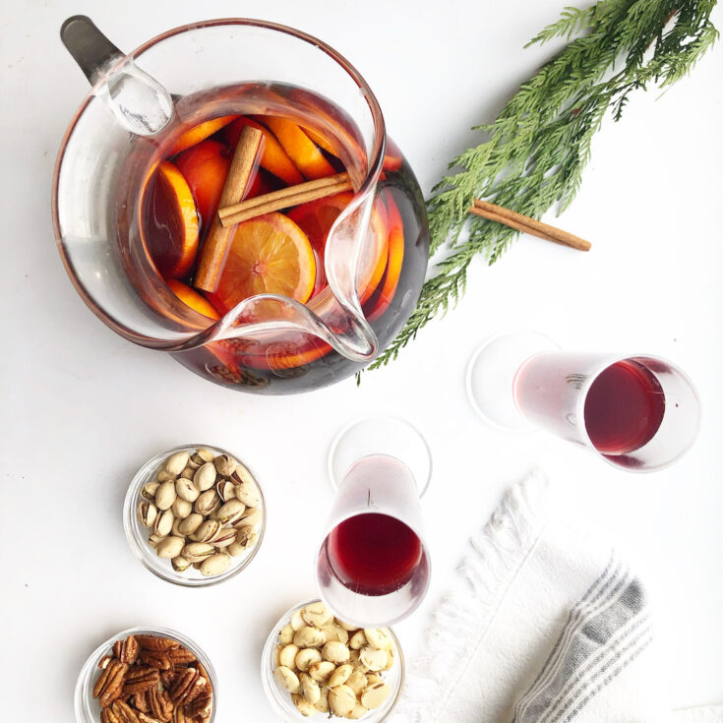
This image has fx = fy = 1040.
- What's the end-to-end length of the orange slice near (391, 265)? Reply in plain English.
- 6.0cm.
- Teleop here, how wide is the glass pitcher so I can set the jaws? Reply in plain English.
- About 17.0cm, judging by the image.
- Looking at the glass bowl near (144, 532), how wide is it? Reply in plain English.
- I'd put it at 8.4cm.
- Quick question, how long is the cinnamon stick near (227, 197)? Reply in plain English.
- Around 8.4cm, longest side.
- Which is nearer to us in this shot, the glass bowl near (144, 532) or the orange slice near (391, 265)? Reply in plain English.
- Closer: the orange slice
